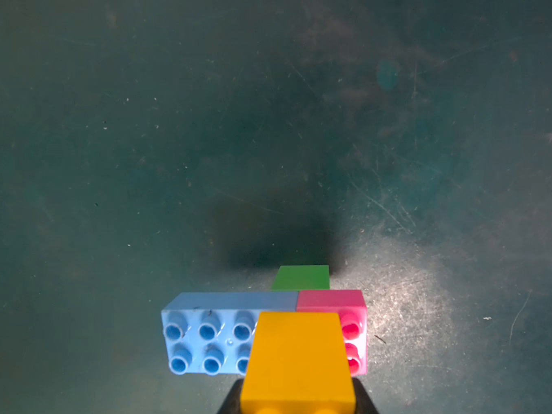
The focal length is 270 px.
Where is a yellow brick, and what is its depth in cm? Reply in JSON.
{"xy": [298, 391], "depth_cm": 7.8}
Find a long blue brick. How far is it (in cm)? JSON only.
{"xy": [208, 322], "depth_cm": 12.4}
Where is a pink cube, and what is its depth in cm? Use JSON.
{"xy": [344, 303], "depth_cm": 12.2}
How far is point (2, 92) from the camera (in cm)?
18.3
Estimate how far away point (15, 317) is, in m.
0.216
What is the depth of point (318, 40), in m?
0.156
